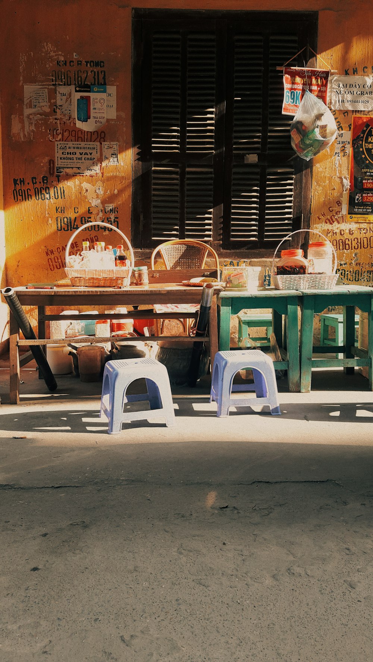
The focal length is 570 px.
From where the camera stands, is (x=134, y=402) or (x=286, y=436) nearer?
(x=286, y=436)

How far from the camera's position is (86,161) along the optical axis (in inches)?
256

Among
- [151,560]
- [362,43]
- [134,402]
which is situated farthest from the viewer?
[362,43]

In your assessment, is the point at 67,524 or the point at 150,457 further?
the point at 150,457

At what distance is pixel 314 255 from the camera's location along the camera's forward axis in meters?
4.95

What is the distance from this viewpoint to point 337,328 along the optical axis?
598 centimetres

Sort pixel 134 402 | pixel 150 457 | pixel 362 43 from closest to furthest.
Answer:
pixel 150 457, pixel 134 402, pixel 362 43

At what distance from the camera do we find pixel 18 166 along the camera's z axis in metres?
6.51

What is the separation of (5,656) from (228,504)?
1219mm

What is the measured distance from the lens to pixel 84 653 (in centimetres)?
162

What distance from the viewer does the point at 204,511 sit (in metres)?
2.52

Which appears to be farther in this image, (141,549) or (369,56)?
(369,56)

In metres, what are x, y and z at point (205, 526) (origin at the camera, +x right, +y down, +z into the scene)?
(0.08, 0.82, 2.38)

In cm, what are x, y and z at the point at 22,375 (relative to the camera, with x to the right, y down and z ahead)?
(-164, 44, 565)

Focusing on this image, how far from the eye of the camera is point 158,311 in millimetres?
5336

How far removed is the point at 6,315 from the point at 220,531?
4.93 m

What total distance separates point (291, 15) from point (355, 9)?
741 mm

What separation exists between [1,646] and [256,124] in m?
6.05

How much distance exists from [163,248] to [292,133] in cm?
176

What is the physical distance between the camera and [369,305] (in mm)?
4852

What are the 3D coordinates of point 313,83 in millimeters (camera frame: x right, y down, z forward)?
(1379, -2699, 6172)

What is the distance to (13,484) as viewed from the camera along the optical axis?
285cm

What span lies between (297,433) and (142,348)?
1994mm
